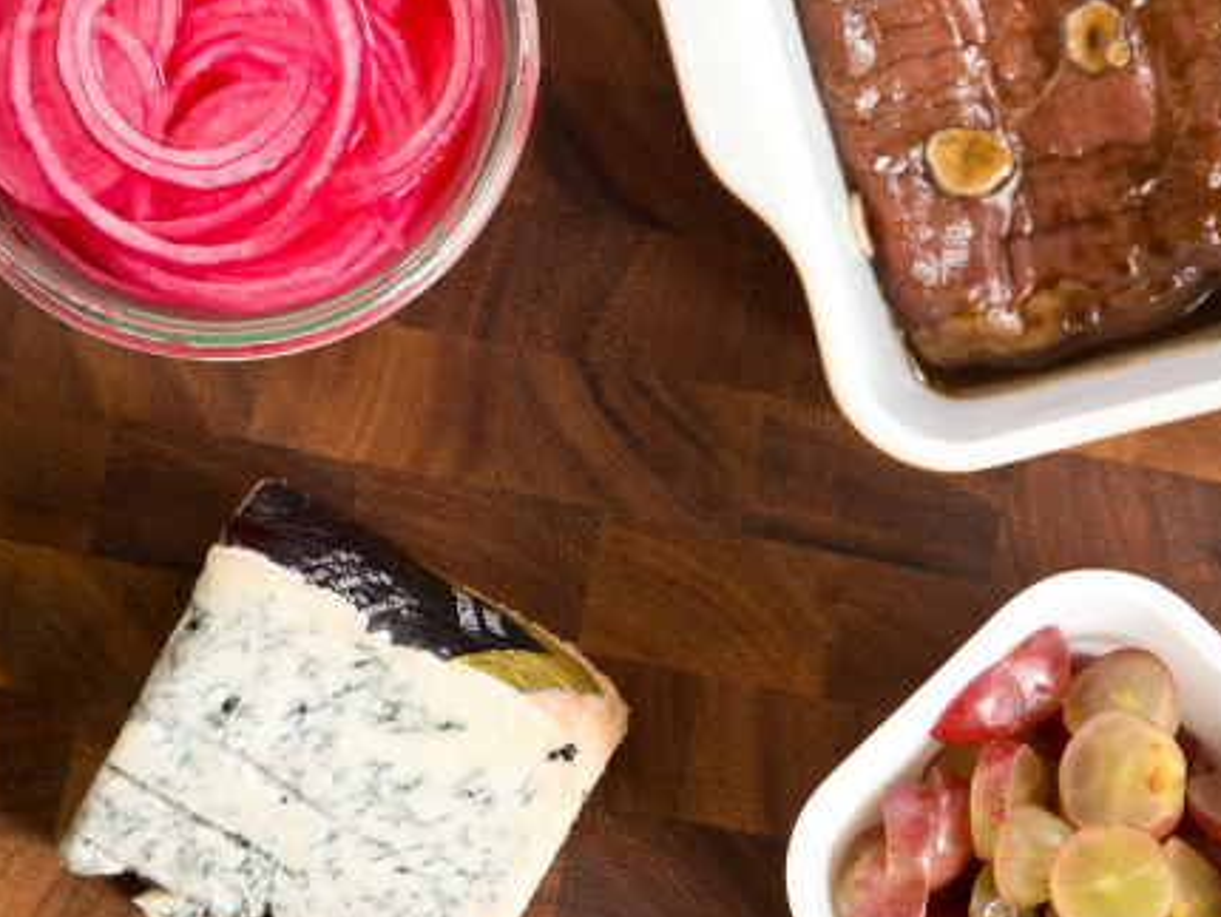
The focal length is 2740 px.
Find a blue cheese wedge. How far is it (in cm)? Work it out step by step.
Position in the image: (345, 762)
Edges: (129, 722), (583, 802)
Size in the image = sqrt((583 - 129)**2 + (802 - 722)**2) = 461 px
True size ~ 7.5 cm
Depth = focal length * true size / size in the image = 2740 * 7.5 / 461 = 44.6 cm
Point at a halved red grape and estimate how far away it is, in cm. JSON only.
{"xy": [907, 864], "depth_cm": 42.7}
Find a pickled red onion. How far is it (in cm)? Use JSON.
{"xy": [231, 63], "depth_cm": 42.8}
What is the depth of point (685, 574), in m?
0.461
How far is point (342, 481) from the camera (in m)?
0.461
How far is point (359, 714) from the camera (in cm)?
44.4
